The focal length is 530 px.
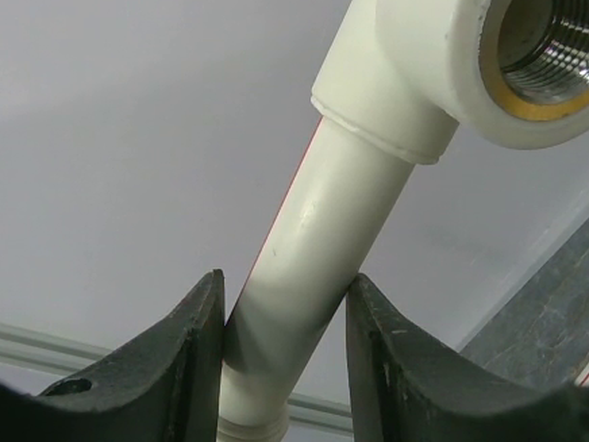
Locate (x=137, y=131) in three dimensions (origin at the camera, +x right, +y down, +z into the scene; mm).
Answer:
(-143, -81, 479)

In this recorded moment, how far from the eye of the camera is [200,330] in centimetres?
9.9

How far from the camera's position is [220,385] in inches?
5.04

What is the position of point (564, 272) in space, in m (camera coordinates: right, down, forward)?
(0.276, 0.053, 0.539)

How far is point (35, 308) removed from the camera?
0.600 m

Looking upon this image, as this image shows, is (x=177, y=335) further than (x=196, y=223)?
No

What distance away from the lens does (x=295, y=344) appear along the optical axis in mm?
128

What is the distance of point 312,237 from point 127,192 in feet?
1.424

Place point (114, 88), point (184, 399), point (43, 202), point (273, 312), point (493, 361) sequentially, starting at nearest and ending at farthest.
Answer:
point (184, 399)
point (273, 312)
point (114, 88)
point (43, 202)
point (493, 361)

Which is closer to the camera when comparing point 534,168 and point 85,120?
point 85,120

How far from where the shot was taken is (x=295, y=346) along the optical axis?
12.8 cm

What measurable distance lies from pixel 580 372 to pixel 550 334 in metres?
0.052

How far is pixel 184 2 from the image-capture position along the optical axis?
16.40 inches

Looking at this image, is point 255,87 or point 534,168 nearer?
point 255,87

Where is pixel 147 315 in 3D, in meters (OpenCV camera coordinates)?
(-0.170, 0.110, 0.615)

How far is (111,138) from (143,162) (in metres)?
0.036

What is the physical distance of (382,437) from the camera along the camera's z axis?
0.279ft

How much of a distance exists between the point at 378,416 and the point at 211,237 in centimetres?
47.6

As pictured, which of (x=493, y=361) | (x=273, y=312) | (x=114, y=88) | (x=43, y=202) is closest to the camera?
(x=273, y=312)

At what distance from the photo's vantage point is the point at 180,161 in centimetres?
50.0

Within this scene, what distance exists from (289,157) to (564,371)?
332 mm

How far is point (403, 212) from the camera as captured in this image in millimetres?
551

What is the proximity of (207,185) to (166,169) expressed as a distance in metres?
0.042
